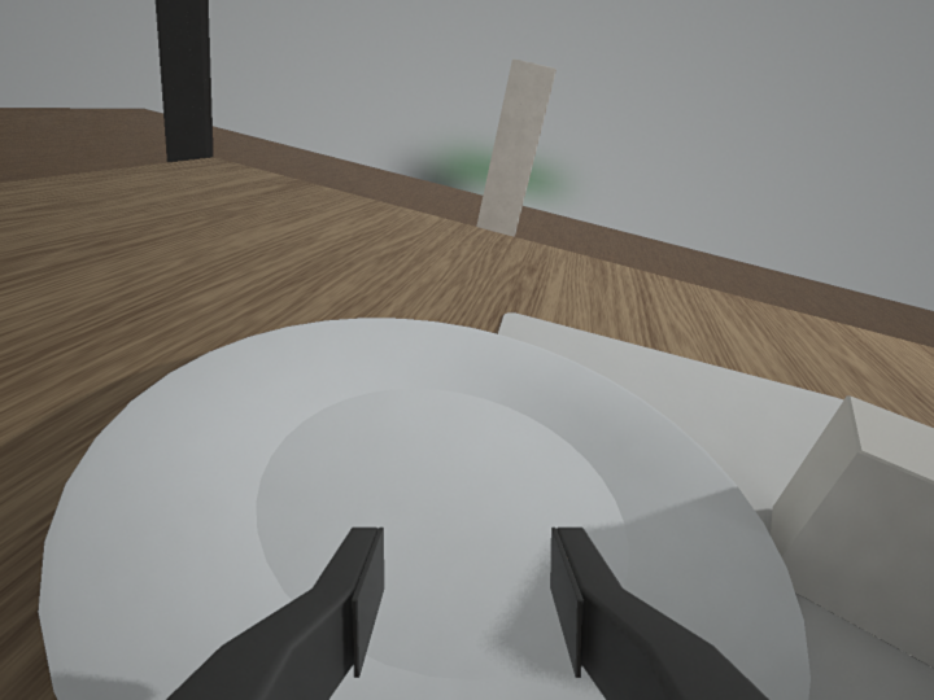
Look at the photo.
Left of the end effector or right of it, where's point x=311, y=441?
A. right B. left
B
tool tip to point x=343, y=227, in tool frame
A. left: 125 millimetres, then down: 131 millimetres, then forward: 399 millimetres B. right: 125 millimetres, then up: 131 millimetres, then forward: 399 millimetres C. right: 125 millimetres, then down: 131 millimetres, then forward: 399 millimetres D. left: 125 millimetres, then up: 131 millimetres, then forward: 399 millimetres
D
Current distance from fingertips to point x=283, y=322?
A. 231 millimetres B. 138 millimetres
A
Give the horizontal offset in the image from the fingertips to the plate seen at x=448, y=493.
left: 8 millimetres
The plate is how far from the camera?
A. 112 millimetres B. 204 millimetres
B
